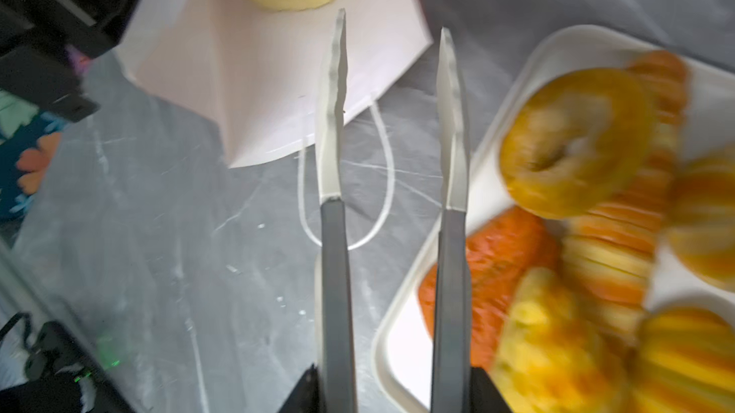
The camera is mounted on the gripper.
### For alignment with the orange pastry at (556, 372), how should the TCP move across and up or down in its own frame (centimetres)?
Right 8.4 centimetres, down 6.6 centimetres

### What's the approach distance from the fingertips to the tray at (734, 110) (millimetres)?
160 millimetres

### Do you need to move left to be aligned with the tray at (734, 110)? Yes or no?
No

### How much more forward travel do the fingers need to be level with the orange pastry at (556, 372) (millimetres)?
52 millimetres

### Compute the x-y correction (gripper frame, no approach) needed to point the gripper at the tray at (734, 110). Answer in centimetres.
Right 22.9 centimetres, up 3.2 centimetres

